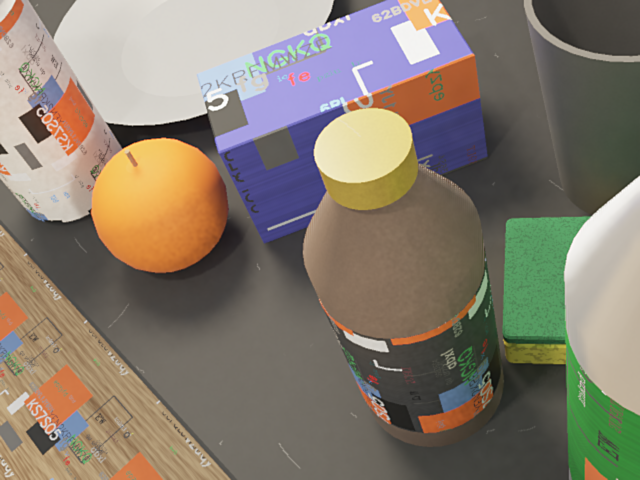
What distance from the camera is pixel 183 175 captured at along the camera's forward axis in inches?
16.04

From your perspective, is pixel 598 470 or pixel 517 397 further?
pixel 517 397

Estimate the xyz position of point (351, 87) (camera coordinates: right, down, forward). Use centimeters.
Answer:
(1.5, -7.2, 39.2)

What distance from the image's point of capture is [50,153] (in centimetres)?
44.3

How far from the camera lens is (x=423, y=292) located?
0.268m

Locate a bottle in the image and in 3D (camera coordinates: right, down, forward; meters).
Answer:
(404,282), at (0.027, 0.014, 0.266)

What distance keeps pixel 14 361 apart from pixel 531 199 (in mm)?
1197

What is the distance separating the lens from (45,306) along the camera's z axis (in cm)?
147.2

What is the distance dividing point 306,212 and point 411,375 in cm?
15.1

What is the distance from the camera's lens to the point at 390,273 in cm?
26.5

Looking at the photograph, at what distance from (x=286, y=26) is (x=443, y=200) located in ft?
0.993

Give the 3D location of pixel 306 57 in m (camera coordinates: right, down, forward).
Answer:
(-0.007, -0.090, 0.412)

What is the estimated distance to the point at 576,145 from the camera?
0.365 metres

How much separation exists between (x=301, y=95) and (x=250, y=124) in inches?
1.11

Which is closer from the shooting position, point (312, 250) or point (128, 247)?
point (312, 250)

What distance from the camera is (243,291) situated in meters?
0.429

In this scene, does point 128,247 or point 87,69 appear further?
point 87,69

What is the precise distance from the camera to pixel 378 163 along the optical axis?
246 mm
